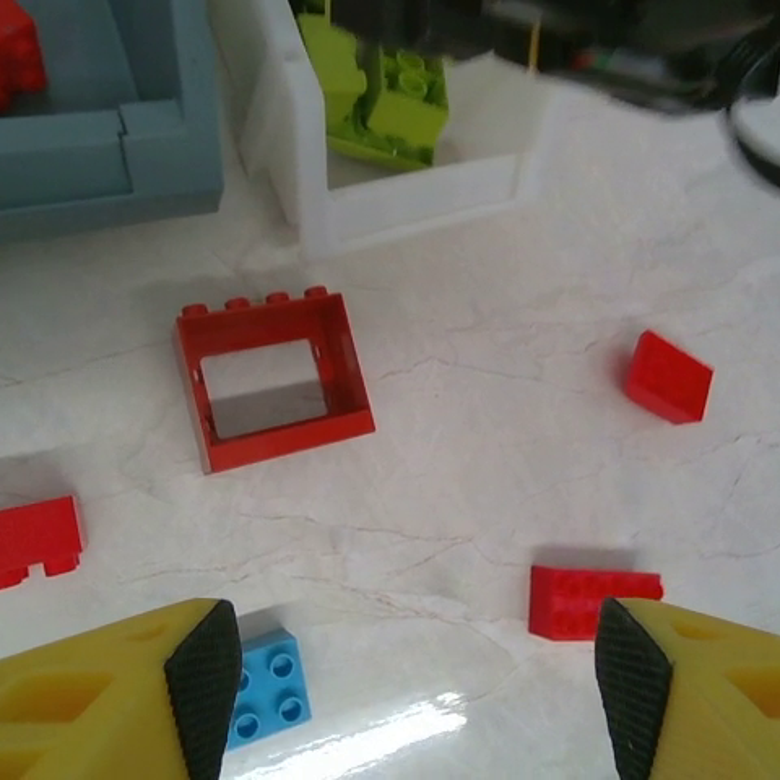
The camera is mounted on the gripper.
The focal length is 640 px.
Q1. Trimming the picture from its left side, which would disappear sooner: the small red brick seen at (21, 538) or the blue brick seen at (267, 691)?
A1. the small red brick

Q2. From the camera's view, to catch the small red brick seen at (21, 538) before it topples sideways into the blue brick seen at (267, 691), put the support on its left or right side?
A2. right

